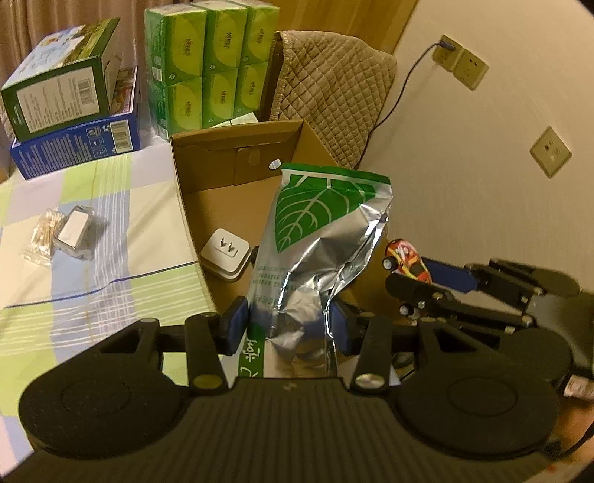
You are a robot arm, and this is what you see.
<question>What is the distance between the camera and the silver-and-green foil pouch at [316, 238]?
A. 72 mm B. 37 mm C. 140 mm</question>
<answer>C</answer>
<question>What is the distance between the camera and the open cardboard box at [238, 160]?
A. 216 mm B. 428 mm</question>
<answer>B</answer>
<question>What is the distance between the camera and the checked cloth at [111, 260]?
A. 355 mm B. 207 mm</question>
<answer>A</answer>
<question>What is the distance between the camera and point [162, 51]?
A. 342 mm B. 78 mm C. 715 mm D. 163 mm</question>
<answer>A</answer>
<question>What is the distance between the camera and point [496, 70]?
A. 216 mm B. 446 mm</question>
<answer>B</answer>
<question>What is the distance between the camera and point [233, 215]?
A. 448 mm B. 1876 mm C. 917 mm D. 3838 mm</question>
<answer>A</answer>
